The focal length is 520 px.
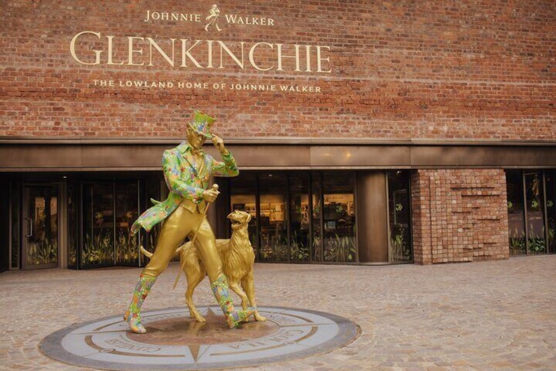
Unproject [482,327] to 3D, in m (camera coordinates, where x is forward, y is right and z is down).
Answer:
(5.35, 2.11, 1.46)

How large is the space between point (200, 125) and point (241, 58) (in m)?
6.47

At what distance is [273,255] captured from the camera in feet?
44.5

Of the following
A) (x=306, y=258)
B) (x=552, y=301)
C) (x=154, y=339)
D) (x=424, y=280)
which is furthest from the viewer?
(x=306, y=258)

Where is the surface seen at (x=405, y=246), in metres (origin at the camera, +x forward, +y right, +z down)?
(12.34, 3.03, 1.45)

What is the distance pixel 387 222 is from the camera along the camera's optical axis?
1216 centimetres

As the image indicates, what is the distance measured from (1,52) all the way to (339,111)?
7146 mm

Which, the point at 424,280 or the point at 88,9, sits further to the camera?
the point at 88,9

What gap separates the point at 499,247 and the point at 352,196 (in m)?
3.64

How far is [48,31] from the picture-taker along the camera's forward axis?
422 inches

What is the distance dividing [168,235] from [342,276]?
5.75m

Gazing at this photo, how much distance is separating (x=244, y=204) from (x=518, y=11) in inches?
331

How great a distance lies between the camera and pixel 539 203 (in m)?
13.8

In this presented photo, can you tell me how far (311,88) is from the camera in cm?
1166

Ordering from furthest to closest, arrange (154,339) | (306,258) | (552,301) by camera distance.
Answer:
(306,258)
(552,301)
(154,339)

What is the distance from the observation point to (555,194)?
1380 cm

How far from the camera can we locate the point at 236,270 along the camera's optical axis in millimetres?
5523

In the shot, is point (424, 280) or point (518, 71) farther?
point (518, 71)

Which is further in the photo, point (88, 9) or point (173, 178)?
point (88, 9)

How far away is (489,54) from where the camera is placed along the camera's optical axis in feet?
41.3

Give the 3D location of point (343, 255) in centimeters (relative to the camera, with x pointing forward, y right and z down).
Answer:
(1262, 160, 169)

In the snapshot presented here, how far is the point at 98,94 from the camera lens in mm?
10789

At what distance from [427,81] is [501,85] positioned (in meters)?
1.97
